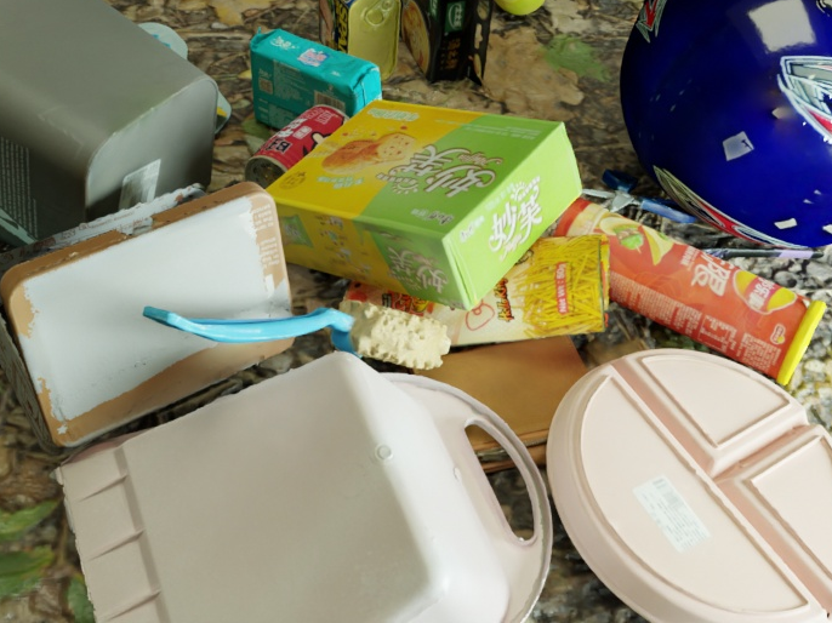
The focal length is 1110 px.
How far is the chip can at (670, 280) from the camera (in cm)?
89.4
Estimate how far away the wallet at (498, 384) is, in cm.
81.4
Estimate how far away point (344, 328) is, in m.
0.706
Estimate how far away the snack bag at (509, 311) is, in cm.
86.8
